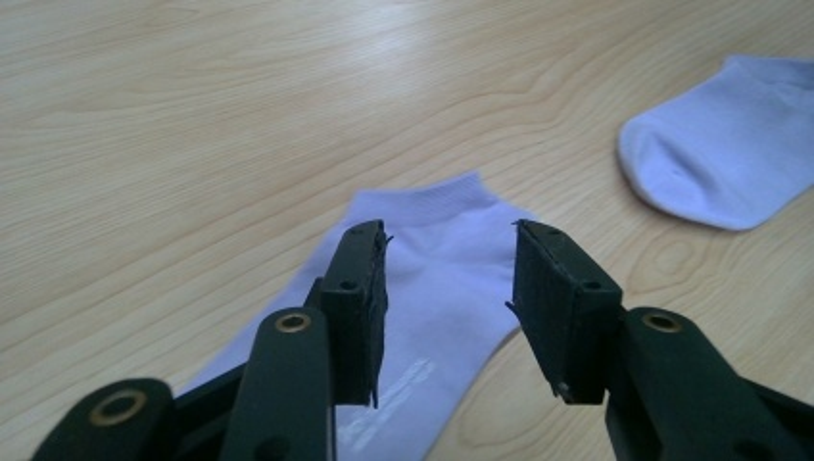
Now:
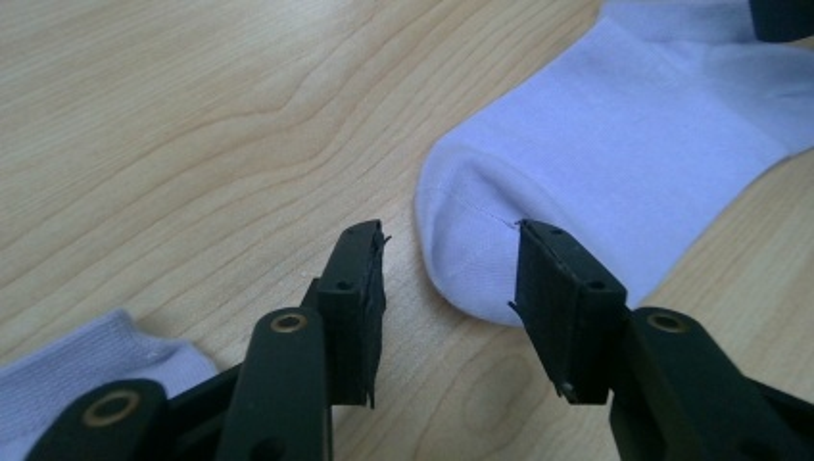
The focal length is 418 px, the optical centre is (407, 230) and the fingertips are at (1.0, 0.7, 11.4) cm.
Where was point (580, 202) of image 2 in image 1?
[722, 165]
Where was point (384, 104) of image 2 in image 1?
[588, 99]
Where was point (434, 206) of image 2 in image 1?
[637, 152]
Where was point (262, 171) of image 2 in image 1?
[520, 124]
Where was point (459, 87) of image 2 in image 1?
[634, 95]
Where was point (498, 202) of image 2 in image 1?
[669, 158]
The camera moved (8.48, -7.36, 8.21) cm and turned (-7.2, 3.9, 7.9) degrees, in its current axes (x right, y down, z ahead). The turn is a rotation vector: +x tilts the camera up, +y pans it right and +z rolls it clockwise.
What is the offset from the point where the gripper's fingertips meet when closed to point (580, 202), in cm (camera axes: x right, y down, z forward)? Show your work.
Match in image 1: (722, 165)
Lens distortion: small
With the camera's turn undone = (722, 165) rotated by (7.2, -3.9, -7.9) degrees = (674, 74)
Parallax in y = 74 - 202 = -128 px
Pixels from centre = 74 - 230 = -156 px
Depth = (focal length × move down - pixels from centre × move ahead) / parallax = (418 × (-7.36) - (-156) × 8.21) / (-128) = (-3076.48 - (-1280.76)) / (-128) = -1795.72 / (-128) = 14.0 cm
Right of the camera = (x - centre x) × depth / focal length = (580 - 407) × 14.0 / 418 = 5.8 cm
Down from the camera = (y - centre y) × depth / focal length = (202 - 230) × 14.0 / 418 = -0.9 cm
From the fingertips = (right, down, depth) - fingertips = (5.8, -0.9, 14.0) - (1.0, 0.7, 11.4) = (4.8, -1.6, 2.6) cm
Between the fingers? no
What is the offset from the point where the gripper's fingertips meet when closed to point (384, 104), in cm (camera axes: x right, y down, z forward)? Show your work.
Match in image 1: (588, 99)
Lens distortion: small
With the camera's turn undone = (588, 99) rotated by (7.2, -3.9, -7.9) degrees = (540, 20)
Parallax in x = 540 - 384 = 156 px
Pixels from centre = 540 - 407 = 133 px
Depth = (focal length × move right - pixels from centre × move ahead) / parallax = (418 × 8.48 - 133 × 8.21) / 156 = (3544.64 - 1091.93) / 156 = 2452.71 / 156 = 15.7 cm
Right of the camera = (x - centre x) × depth / focal length = (384 - 407) × 15.7 / 418 = -0.9 cm
Down from the camera = (y - centre y) × depth / focal length = (104 - 230) × 15.7 / 418 = -4.7 cm
From the fingertips = (right, down, depth) - fingertips = (-0.9, -4.7, 15.7) - (1.0, 0.7, 11.4) = (-1.9, -5.4, 4.3) cm
Between the fingers? no
